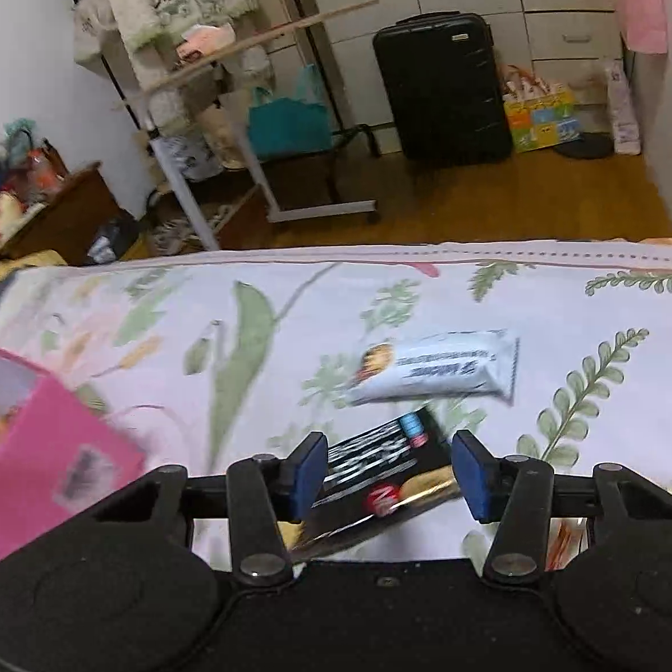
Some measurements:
Does moving the white bar wrapper to the image centre require increasing its x-coordinate?
[A] yes
[B] no
[B]
Rejecting the object shown lower in the frame, which of the black snack packet at (x=388, y=474) or the white bar wrapper would be chosen?
[A] the white bar wrapper
[B] the black snack packet
[A]
